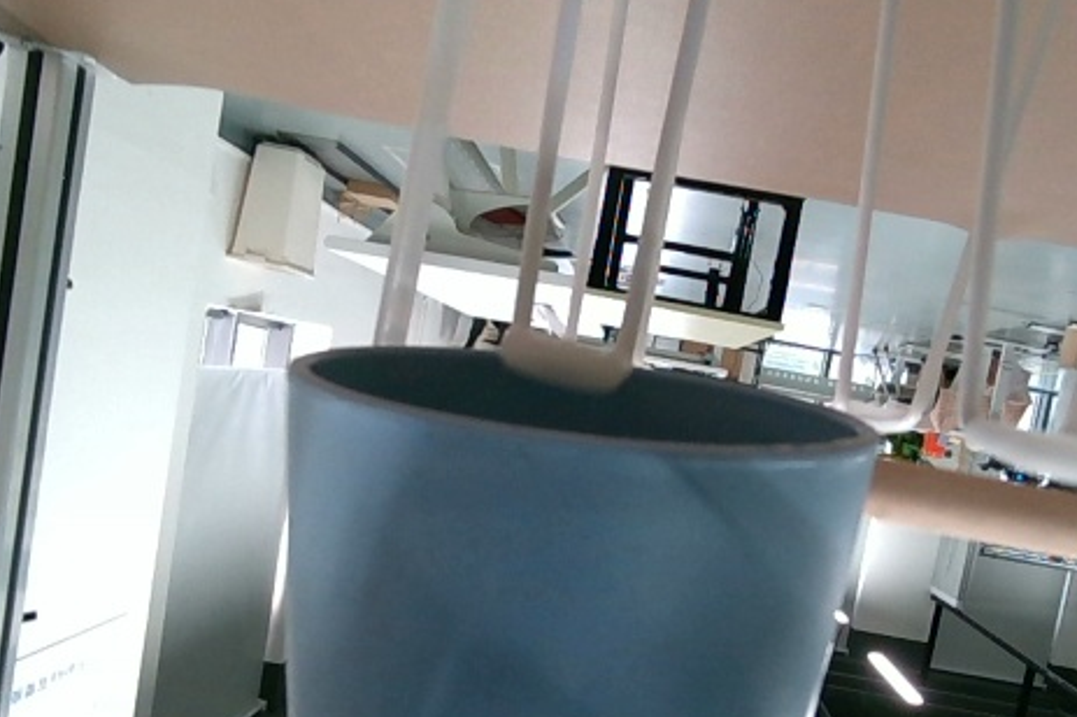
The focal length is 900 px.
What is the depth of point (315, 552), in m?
0.102
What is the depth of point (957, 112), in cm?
38.1
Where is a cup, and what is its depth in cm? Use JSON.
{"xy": [561, 597], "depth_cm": 9.0}
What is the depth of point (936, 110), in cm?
38.1
